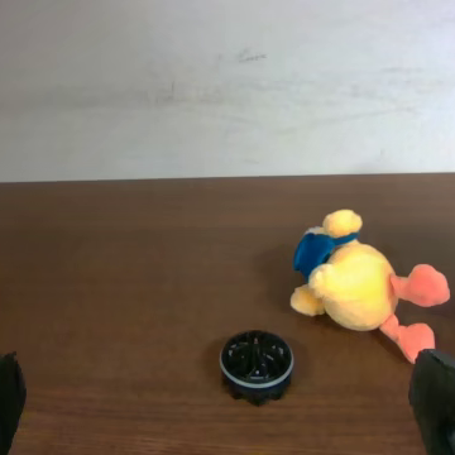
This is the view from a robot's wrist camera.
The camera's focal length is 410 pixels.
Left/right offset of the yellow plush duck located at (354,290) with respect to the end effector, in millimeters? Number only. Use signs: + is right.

+100

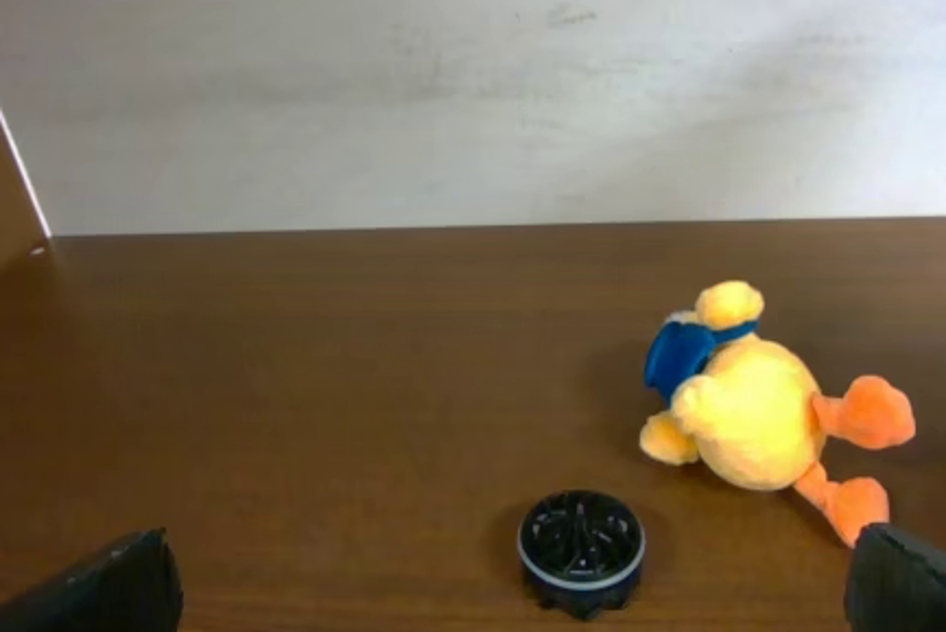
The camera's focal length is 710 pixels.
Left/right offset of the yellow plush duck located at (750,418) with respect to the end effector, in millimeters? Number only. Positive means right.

+100

